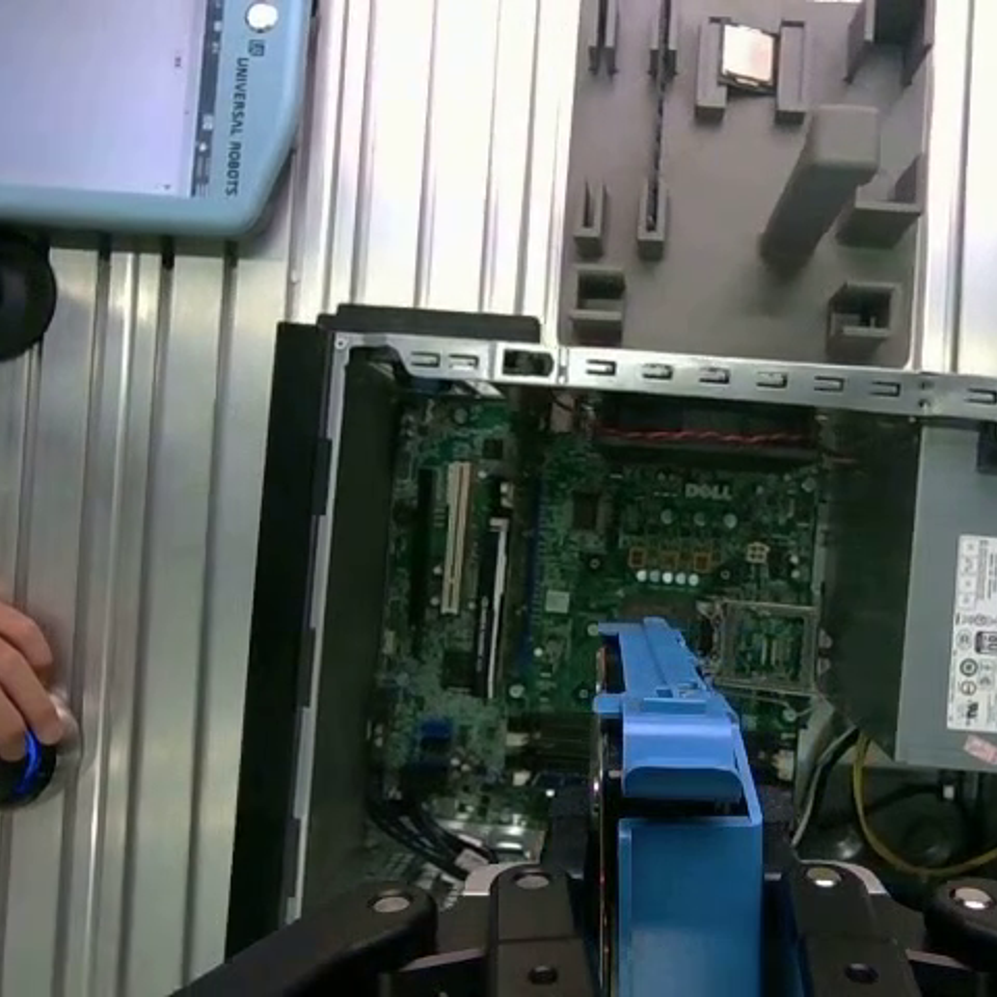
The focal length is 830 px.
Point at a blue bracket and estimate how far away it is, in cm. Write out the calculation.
Position in the image: (690, 852)
Edge pixels: (627, 814), (757, 803)
Span in pixels = sqrt((757 - 627)^2 + (814 - 803)^2) = 130 px
Physical span ≈ 2.0 cm
Distance = focal length * physical span / span in pixels = 830 * 2.0 / 130 = 12.8 cm
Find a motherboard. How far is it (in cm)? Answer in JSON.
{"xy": [553, 518], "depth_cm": 47.4}
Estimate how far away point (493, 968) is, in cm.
9.2
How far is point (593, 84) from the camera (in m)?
0.491
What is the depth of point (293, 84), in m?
0.471
